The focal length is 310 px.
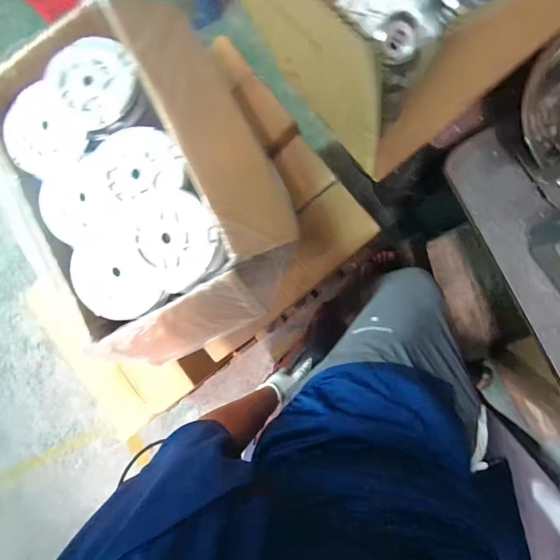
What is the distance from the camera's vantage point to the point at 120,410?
1447 millimetres

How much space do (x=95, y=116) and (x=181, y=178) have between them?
0.149m

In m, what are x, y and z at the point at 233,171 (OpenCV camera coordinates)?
(-0.068, -0.158, 0.452)

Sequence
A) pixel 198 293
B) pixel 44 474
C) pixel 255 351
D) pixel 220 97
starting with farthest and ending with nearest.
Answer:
pixel 44 474
pixel 255 351
pixel 220 97
pixel 198 293

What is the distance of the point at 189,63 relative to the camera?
47.8 centimetres

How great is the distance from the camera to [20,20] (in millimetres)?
1460

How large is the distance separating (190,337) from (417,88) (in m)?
0.525

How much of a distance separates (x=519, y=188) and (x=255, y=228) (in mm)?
389

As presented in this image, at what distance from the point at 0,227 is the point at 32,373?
700 mm

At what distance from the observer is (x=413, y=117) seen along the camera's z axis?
0.495 m

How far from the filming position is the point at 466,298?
797 millimetres

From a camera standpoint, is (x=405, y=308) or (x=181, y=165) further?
(x=405, y=308)

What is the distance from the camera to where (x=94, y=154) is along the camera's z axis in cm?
45.6

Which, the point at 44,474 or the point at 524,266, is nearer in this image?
the point at 524,266

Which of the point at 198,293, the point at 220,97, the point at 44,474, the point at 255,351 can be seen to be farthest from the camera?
the point at 44,474

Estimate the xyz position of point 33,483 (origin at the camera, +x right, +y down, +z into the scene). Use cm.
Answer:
(-120.2, 99.4, 150.5)

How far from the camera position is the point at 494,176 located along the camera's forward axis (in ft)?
1.499

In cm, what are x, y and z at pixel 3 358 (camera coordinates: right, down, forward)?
(-134.4, 38.2, 150.1)

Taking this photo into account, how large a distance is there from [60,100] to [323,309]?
88.5 centimetres

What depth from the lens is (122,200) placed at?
0.446 meters

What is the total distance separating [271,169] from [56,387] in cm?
158.5

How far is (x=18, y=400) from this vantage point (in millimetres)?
1503

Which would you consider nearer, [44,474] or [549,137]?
[549,137]
